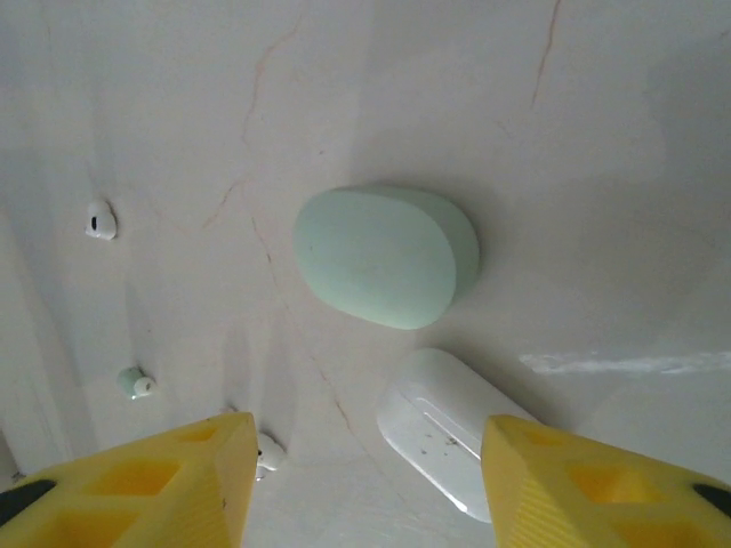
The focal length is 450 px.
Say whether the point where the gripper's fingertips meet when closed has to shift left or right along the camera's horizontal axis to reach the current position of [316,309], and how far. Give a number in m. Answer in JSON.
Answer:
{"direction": "left", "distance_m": 0.021}

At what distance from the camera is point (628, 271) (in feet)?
0.383

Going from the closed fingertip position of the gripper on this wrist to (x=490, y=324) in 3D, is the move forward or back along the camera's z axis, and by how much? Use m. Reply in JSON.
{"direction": "forward", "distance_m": 0.050}

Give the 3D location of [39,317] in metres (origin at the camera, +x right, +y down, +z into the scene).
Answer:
(-0.286, 0.039, 0.393)

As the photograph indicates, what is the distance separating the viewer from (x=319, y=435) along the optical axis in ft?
0.699

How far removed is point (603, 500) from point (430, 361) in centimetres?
7.8

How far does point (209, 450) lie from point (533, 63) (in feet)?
0.381

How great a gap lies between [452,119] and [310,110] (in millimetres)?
55

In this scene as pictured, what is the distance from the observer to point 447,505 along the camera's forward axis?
0.588 ft

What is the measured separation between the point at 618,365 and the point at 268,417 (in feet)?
0.554

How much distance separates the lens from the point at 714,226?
10.4 centimetres

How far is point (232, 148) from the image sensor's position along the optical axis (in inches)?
7.42

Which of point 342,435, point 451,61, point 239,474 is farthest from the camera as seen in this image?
point 342,435

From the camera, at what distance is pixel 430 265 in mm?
121

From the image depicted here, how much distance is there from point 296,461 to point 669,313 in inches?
7.25

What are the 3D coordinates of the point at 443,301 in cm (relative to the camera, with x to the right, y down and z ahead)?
(2.2, 0.8, 12.4)

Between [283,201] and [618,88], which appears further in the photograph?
[283,201]

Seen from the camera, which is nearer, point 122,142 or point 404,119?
point 404,119

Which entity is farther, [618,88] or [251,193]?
[251,193]

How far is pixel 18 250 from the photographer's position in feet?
1.222

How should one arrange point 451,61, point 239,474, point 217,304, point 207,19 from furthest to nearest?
point 217,304 > point 207,19 > point 451,61 > point 239,474

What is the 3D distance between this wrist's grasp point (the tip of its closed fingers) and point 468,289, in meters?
0.066

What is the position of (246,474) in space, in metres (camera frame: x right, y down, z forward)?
(-0.023, 0.039, 0.088)

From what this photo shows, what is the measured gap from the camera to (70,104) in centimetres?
25.4

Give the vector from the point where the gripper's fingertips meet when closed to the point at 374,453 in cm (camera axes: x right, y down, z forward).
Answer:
(0.3, 4.4, 10.1)

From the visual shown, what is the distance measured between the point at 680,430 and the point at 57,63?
32.9cm

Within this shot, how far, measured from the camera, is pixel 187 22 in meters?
0.181
